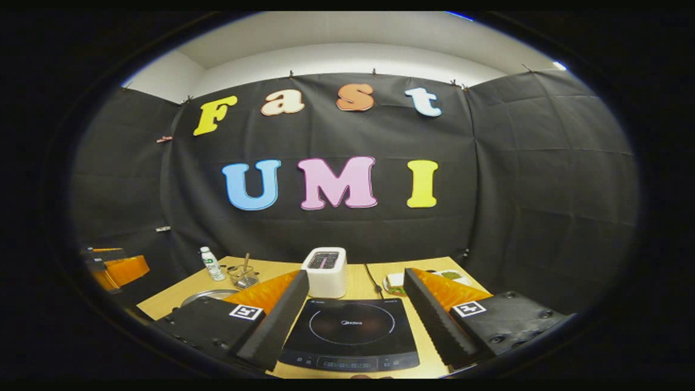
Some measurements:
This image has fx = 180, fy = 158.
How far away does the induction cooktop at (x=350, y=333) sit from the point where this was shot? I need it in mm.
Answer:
287 millimetres, roughly.
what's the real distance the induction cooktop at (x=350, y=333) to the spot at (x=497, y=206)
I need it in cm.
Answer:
They're about 90.3 centimetres apart.
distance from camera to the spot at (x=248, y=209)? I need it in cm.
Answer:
Approximately 83.9 centimetres.
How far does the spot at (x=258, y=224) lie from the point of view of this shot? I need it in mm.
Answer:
The spot at (x=258, y=224) sits about 843 millimetres away.
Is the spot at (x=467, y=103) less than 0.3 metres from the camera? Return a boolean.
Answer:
False
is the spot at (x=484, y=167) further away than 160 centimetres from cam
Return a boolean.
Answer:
False
